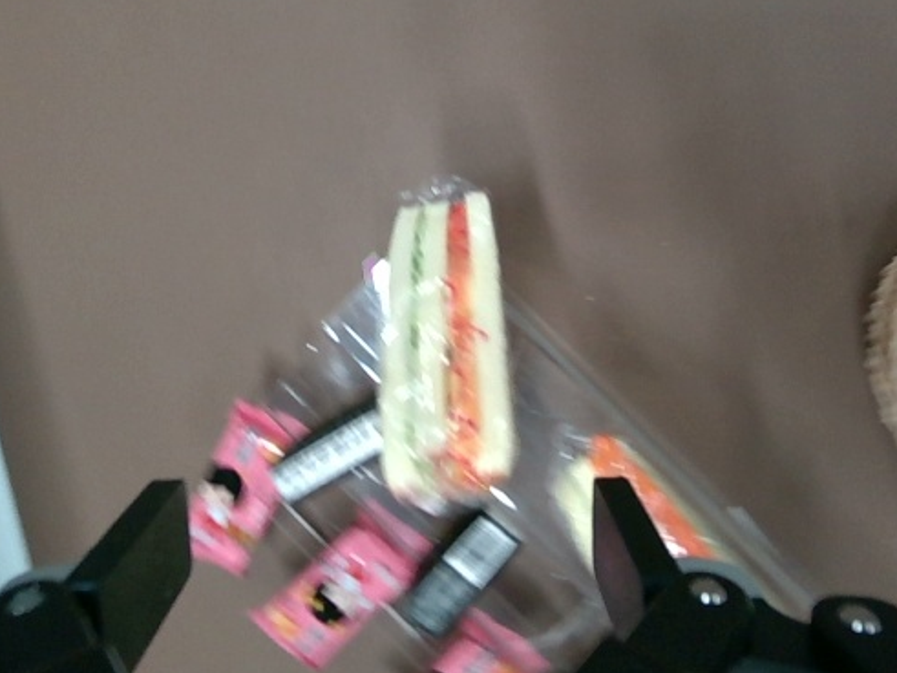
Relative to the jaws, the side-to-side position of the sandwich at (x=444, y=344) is 1.1 cm right.
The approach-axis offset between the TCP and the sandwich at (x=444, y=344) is 13.8 cm.
